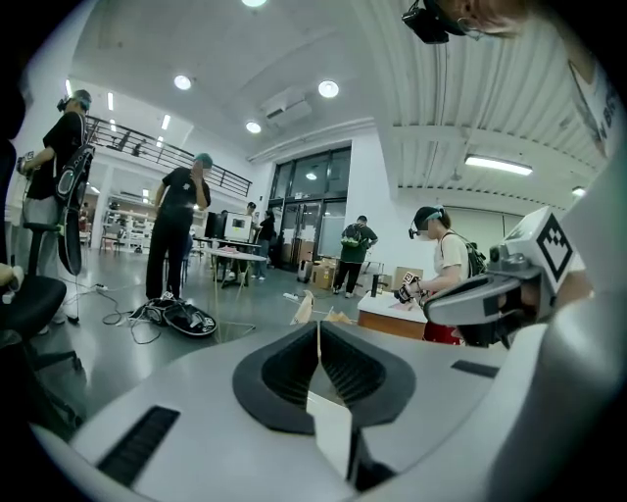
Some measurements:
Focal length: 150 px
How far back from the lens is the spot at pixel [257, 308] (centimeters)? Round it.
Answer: 166
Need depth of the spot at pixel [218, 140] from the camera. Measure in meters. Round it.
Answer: 4.56
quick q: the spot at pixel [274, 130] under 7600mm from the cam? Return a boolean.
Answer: true
